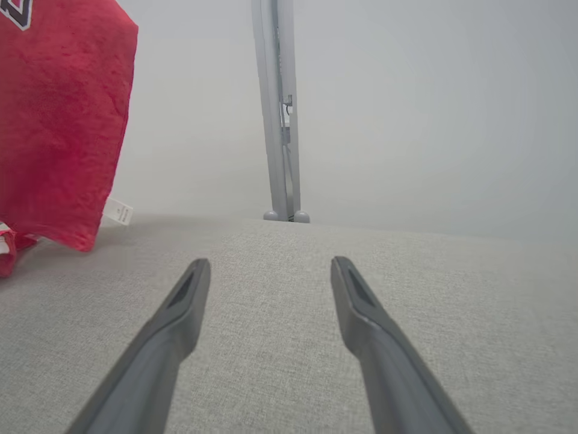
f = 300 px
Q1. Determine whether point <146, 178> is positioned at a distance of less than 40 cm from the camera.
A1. no

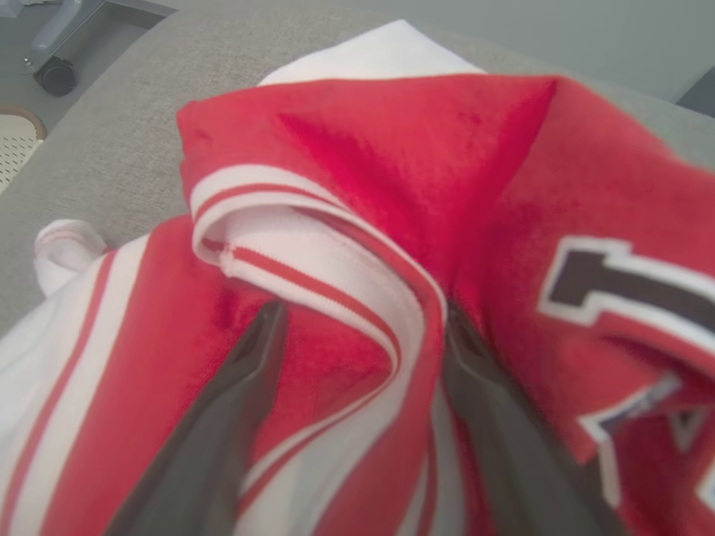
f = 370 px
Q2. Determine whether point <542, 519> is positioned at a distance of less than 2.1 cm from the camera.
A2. no

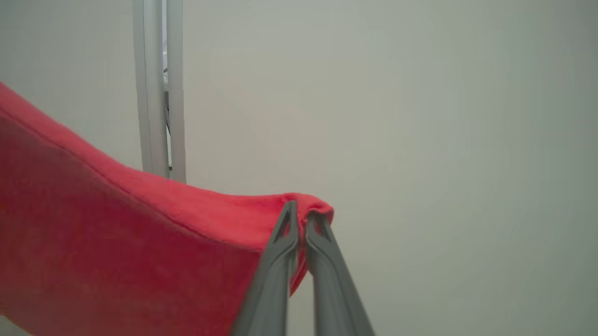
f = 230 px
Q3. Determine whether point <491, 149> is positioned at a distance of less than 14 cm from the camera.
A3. no

